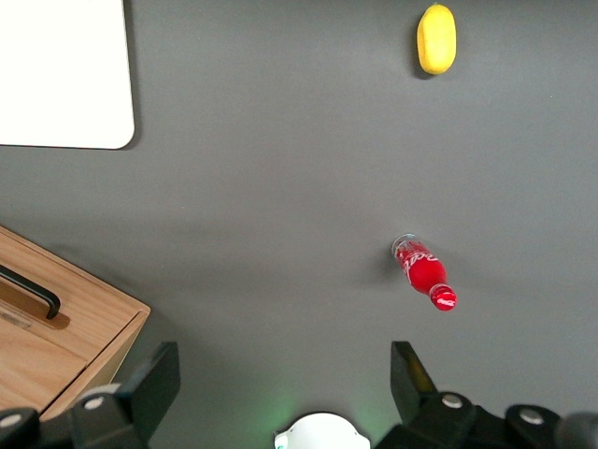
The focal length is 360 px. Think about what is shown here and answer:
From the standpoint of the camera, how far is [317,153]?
0.560 m

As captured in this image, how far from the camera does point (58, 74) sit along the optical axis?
1.716 feet

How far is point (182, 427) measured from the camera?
70.1 cm

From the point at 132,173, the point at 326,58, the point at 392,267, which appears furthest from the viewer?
the point at 392,267

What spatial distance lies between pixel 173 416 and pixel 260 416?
0.555ft

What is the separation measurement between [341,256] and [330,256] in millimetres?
19

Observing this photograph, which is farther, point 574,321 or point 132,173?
point 574,321

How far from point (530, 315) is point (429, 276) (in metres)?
0.316

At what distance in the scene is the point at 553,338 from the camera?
25.74 inches

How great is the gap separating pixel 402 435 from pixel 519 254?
25.04 inches

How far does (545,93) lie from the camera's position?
1.765ft

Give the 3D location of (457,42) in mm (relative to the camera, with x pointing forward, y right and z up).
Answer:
(518, 224, 265)

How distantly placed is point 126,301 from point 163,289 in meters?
0.061

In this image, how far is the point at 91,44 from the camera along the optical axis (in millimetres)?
513

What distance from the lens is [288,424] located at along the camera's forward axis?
0.700 meters

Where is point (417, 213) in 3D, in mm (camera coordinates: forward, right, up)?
(588, 186, 18)

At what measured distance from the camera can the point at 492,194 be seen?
58.0 cm

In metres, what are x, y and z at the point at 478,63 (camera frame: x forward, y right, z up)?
(0.526, 0.259, 0.239)

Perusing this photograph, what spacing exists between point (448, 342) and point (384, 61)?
495 millimetres

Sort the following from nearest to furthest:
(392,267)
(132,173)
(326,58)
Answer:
(326,58), (132,173), (392,267)

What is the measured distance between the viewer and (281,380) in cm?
67.2

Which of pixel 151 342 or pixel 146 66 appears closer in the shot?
pixel 146 66
